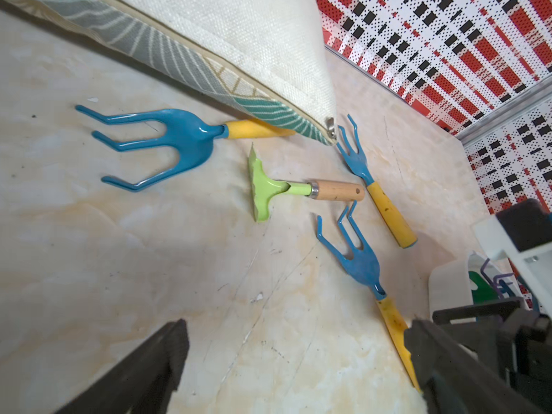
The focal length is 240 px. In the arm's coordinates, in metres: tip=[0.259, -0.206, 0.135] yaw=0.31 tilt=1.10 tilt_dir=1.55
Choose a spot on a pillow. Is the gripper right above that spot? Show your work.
Pillow: pixel (235, 41)
Where the gripper would land: (210, 342)
Error right in the picture ≈ -0.044 m (measured parallel to the ground, though from here the point appears right of the landing spot)
Error up in the picture ≈ 0.173 m
Picture right, in the arm's axes = (cos(yaw), sin(yaw)) = (cos(0.31), sin(0.31)) = (0.952, 0.305)
Picture up, in the arm's axes = (-sin(yaw), cos(yaw)) = (-0.305, 0.952)
Move = error right × picture right + error up × picture up = -0.044 × (0.952, 0.305) + 0.173 × (-0.305, 0.952) = (-0.095, 0.151) m
Target = tip + move = (0.259, -0.206) + (-0.095, 0.151) = (0.164, -0.055) m
Distance to move = √((-0.095)² + 0.151²) = 0.178 m
Lined up (within 0.02 m)? 0.178 ≥ 0.02, so no
